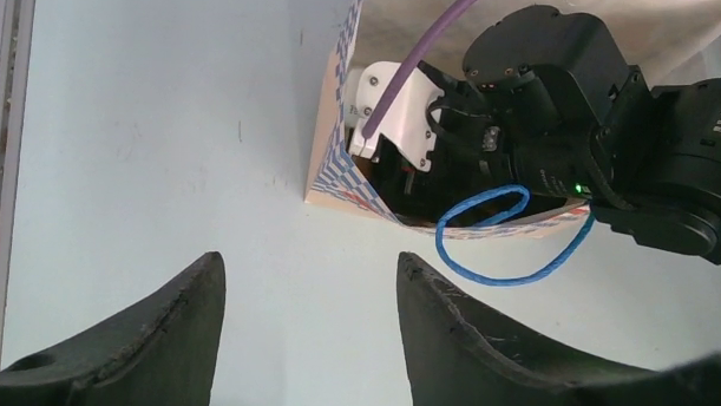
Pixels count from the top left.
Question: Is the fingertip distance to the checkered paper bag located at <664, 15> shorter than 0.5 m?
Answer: Yes

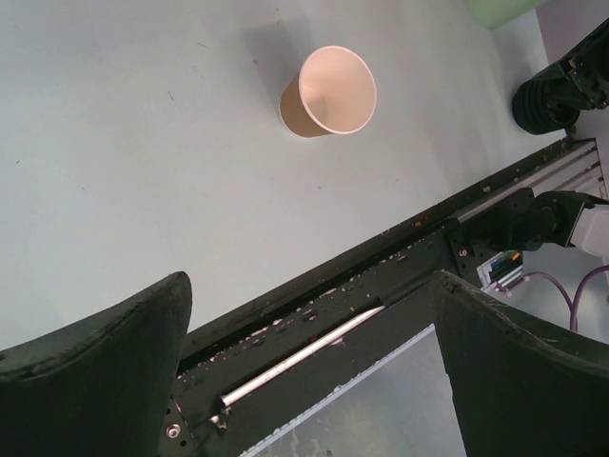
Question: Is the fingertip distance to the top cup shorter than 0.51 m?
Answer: Yes

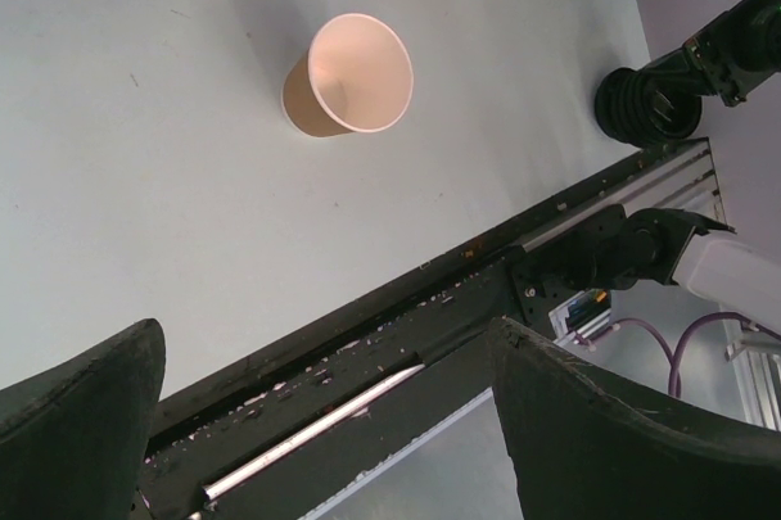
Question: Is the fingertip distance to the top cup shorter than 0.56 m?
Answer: Yes

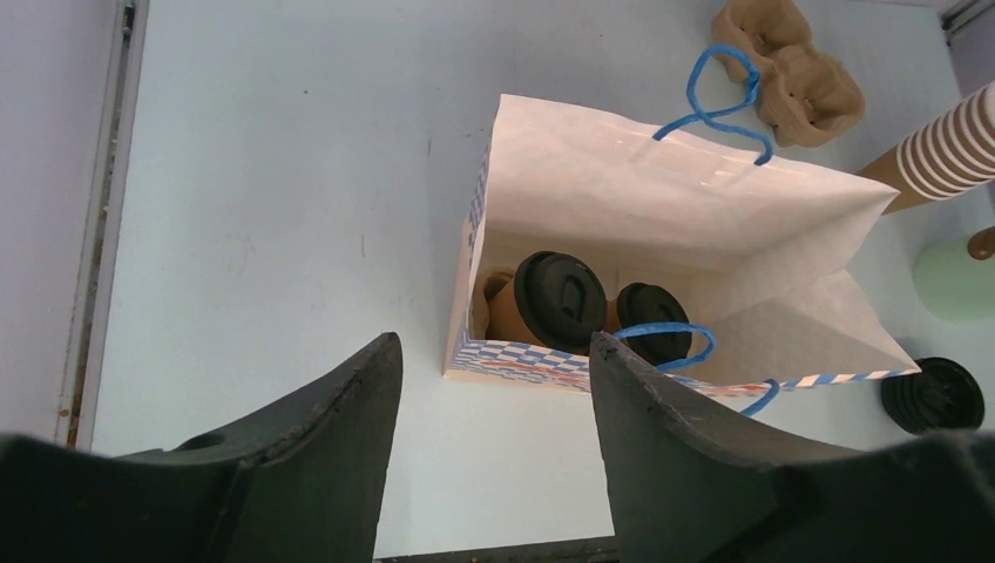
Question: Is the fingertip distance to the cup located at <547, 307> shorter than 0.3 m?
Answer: Yes

